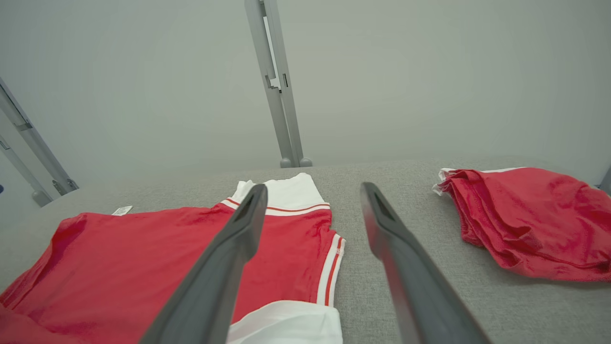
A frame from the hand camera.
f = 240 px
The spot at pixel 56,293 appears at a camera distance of 264 millimetres.
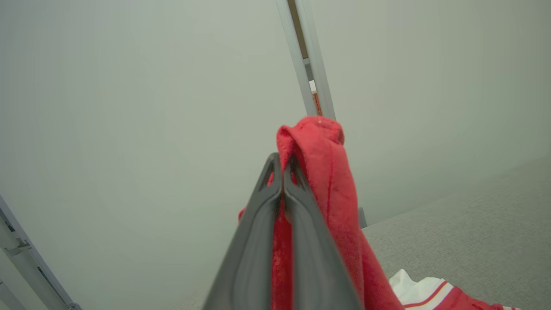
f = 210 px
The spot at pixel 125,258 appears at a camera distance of 672 millimetres.
